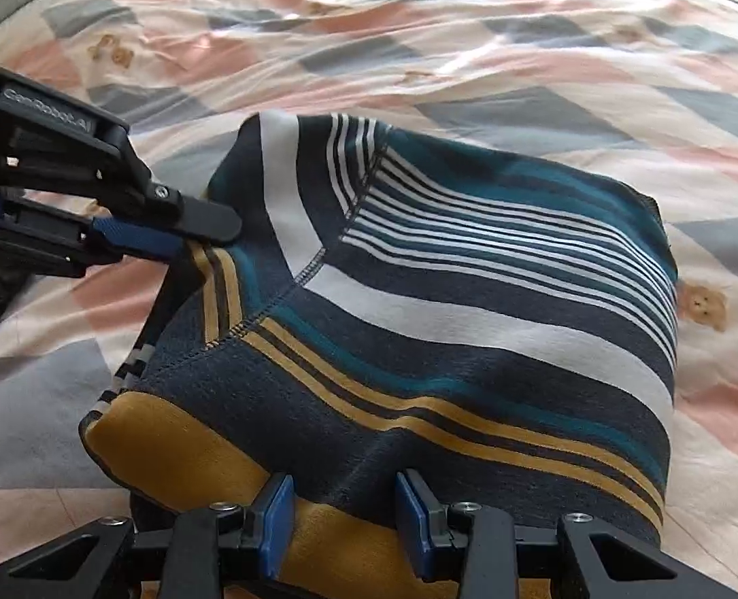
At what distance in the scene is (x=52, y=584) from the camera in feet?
0.18

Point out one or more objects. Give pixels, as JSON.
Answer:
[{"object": "striped garment", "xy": [476, 317]}]

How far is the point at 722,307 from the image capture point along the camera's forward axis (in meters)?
0.26

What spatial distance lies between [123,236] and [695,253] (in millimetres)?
338

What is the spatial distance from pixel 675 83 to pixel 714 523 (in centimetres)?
52.5

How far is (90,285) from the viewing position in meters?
0.36

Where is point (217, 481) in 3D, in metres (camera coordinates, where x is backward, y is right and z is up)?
(-0.134, -0.043, -0.051)

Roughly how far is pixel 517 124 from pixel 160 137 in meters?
0.38

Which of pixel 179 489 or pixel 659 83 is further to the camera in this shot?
pixel 659 83

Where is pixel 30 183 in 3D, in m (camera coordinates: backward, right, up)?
(-0.162, -0.128, 0.050)

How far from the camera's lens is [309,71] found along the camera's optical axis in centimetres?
58.3

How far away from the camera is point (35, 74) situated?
58.2 cm

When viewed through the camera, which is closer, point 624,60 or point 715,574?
point 715,574

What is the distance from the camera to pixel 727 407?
0.22m

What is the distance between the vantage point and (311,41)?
657 mm

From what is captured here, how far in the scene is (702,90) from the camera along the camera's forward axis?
0.49 meters

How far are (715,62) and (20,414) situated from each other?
35.24 inches

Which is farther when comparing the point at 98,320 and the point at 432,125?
the point at 432,125
